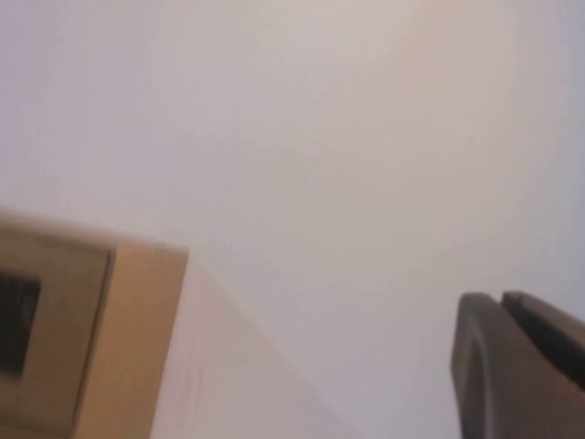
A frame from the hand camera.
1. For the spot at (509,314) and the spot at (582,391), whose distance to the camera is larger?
The spot at (509,314).
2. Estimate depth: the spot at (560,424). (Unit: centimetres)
About 5.9 centimeters.
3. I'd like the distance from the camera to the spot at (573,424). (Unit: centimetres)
About 5.9 centimeters.
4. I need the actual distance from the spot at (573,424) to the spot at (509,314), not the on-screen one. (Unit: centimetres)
About 4.3 centimeters.
